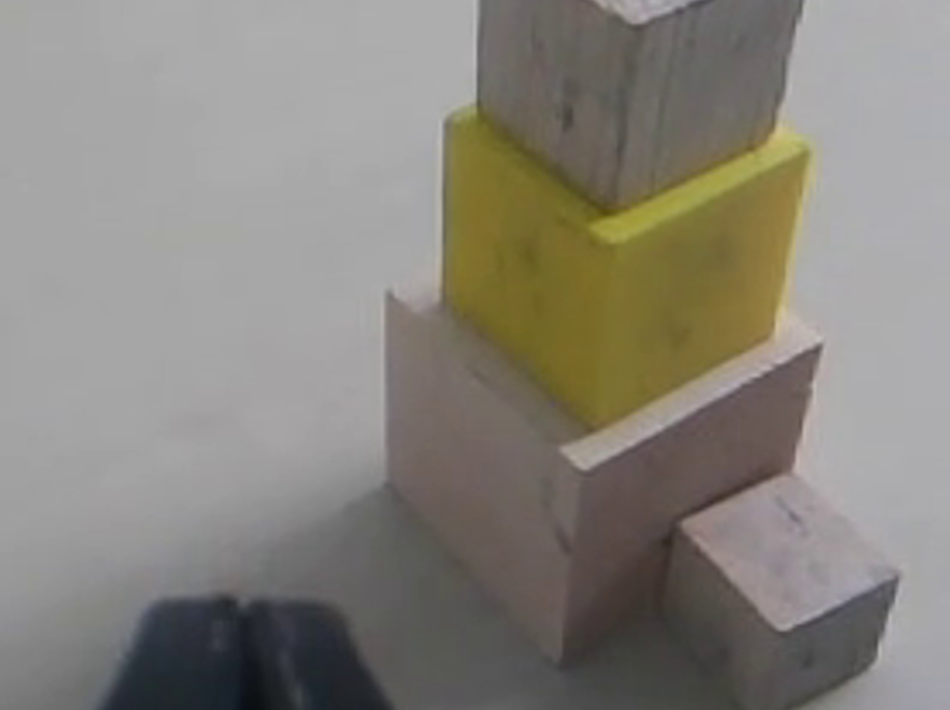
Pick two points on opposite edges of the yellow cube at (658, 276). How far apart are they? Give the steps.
Actual span ≈ 8.1 cm
Opposite edges: (444, 260), (782, 286)
Apparent span = √((782 − 444)² + (286 − 260)²) = 339 px
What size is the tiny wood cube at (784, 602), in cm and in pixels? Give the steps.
Actual span ≈ 5.7 cm
Opposite edges: (704, 513), (852, 676)
Apparent span = √((852 − 704)² + (676 − 513)²) = 220 px
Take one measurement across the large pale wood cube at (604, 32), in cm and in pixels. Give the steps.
Actual span ≈ 6.6 cm
Opposite edges: (481, 5), (786, 72)
Apparent span = √((786 − 481)² + (72 − 5)²) = 312 px
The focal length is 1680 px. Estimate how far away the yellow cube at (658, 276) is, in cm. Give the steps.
Depth = focal length × actual span ÷ apparent span = 1680 × 8.1 ÷ 339 = 40.1 cm
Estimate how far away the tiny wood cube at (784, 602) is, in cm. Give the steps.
Depth = focal length × actual span ÷ apparent span = 1680 × 5.7 ÷ 220 = 43.5 cm
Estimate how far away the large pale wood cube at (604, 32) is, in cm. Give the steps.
Depth = focal length × actual span ÷ apparent span = 1680 × 6.6 ÷ 312 = 35.5 cm
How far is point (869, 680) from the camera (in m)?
0.45
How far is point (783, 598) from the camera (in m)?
0.42
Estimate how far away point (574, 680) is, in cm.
44.9
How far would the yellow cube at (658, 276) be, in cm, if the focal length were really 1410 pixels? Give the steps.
Depth = focal length × actual span ÷ apparent span = 1410 × 8.1 ÷ 339 = 33.7 cm
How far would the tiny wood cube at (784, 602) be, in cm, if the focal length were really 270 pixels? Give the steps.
Depth = focal length × actual span ÷ apparent span = 270 × 5.7 ÷ 220 = 7.0 cm
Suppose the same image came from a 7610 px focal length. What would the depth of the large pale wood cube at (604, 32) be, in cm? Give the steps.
Depth = focal length × actual span ÷ apparent span = 7610 × 6.6 ÷ 312 = 161.0 cm
